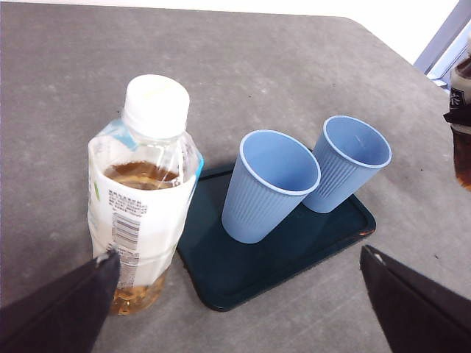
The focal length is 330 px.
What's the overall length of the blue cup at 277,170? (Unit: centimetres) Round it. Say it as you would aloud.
twelve centimetres
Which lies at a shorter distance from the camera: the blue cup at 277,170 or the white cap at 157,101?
the white cap
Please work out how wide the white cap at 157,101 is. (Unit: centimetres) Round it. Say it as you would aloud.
three centimetres
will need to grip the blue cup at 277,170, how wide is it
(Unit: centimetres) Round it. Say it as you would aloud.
seven centimetres
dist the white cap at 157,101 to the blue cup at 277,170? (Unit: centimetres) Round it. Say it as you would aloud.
twenty-three centimetres
